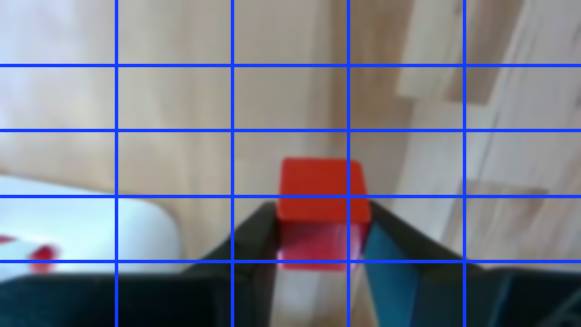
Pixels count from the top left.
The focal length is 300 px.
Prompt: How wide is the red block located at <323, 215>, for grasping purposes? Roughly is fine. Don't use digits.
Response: Three centimetres.

